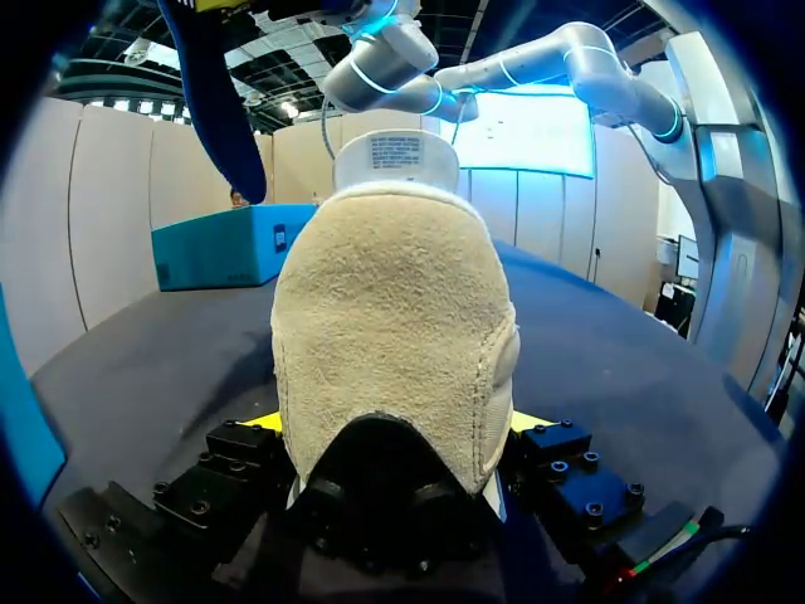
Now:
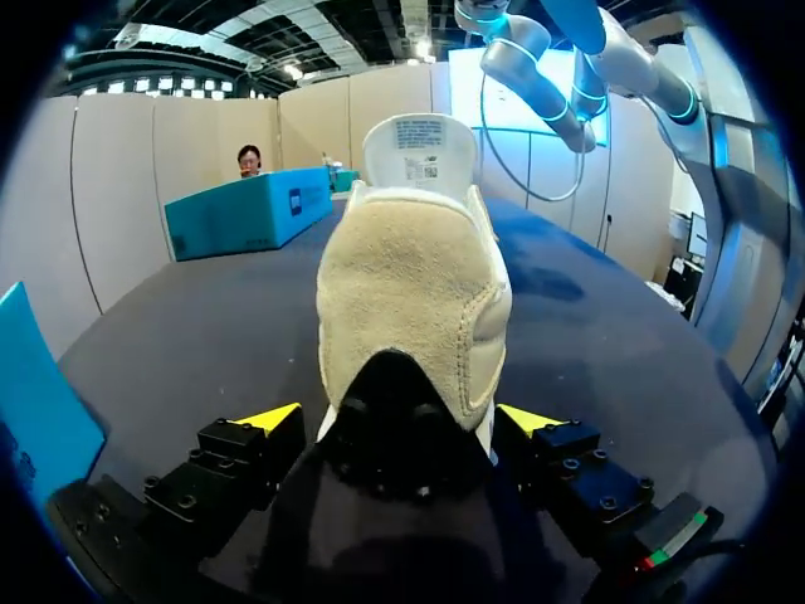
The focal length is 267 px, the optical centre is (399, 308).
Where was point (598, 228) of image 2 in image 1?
[586, 262]
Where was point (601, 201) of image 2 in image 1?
[589, 236]
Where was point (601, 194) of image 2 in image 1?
[589, 229]
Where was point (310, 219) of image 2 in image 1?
hidden
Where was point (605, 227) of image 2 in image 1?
[594, 260]
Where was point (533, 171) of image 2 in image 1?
[521, 211]
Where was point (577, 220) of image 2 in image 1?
[566, 256]
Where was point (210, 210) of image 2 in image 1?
[195, 241]
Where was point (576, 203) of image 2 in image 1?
[564, 240]
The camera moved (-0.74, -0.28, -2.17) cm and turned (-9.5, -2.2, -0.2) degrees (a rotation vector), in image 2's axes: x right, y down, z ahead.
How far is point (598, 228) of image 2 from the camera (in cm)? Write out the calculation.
In image 1: (586, 262)
Lens distortion: too large to triangulate
Estimated depth ≈ 181.6 cm
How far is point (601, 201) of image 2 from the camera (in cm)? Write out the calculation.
In image 1: (589, 236)
Lens distortion: too large to triangulate
Estimated depth ≈ 169.2 cm
